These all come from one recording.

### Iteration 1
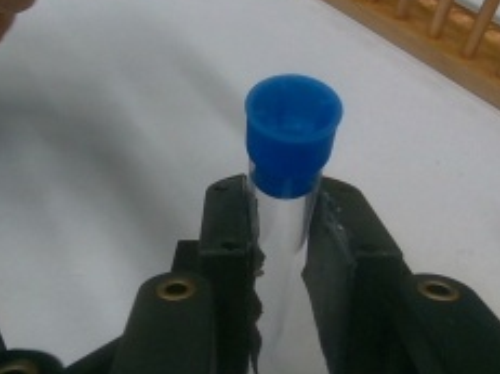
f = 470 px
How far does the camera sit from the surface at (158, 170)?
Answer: 11.1 inches
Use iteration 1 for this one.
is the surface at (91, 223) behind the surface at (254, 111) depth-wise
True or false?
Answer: True

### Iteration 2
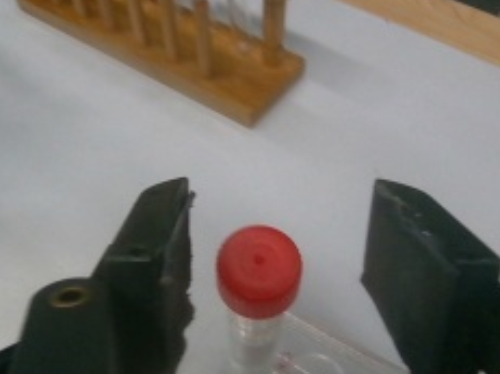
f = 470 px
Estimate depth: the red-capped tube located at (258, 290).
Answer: 4.3 inches
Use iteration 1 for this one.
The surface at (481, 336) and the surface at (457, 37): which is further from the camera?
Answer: The surface at (457, 37)

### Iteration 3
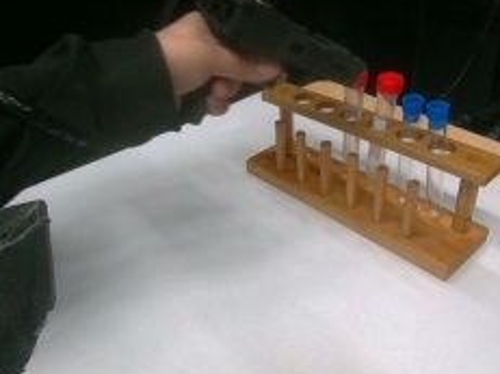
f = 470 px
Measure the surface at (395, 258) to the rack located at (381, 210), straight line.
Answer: 1.7 inches
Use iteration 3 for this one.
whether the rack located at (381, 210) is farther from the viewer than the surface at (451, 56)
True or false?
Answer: False

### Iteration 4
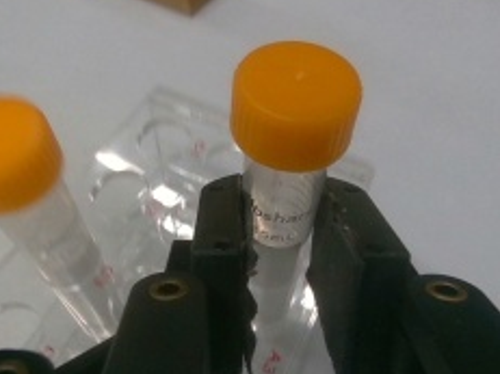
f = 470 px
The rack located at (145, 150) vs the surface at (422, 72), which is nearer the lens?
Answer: The rack located at (145, 150)
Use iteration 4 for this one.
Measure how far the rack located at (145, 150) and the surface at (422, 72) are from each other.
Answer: 6.4 inches

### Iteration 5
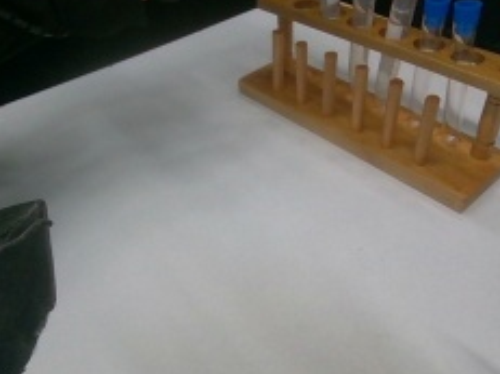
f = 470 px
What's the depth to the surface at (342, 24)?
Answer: 14.9 inches
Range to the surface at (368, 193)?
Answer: 14.0 inches
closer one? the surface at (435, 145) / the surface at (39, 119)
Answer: The surface at (435, 145)
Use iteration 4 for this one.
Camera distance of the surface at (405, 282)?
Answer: 2.9 inches

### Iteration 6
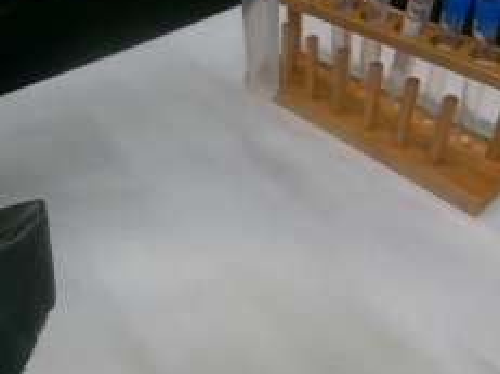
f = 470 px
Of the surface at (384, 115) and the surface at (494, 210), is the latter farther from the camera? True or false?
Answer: False
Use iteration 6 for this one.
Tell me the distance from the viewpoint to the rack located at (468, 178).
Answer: 13.2 inches
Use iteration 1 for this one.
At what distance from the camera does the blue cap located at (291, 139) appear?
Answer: 2.5 inches
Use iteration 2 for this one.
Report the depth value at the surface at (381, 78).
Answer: 13.5 inches
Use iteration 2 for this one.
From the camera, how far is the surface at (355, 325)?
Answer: 9.2 inches
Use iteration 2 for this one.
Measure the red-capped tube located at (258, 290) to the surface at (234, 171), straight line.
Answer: 7.3 inches
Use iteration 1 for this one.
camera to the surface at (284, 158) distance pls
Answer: 2.6 inches
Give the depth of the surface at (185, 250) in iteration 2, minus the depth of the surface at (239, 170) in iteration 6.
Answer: -11.2 inches
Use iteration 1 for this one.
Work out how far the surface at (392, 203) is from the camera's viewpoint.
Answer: 10.8 inches
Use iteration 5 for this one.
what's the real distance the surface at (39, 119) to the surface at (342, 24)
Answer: 11.7 inches
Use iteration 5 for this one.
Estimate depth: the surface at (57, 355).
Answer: 10.7 inches
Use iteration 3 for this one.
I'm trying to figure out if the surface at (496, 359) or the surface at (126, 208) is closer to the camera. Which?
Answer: The surface at (496, 359)
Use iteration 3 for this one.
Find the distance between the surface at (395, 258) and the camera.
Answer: 16.0 inches
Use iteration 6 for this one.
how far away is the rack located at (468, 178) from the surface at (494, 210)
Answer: 1.1 inches
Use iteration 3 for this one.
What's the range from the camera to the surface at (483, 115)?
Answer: 65.5 inches
